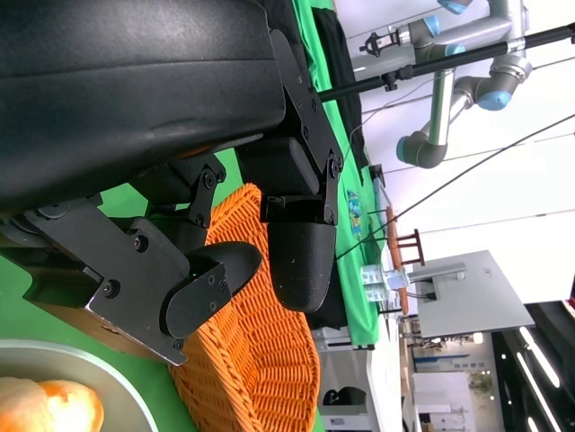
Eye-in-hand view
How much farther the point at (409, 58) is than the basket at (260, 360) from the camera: 100 cm.
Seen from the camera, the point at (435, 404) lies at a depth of 456 cm.
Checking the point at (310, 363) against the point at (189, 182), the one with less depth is the point at (189, 182).
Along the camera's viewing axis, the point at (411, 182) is 205 cm out.
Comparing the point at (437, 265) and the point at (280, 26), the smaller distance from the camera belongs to the point at (280, 26).
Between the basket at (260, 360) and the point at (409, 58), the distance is 143 cm.
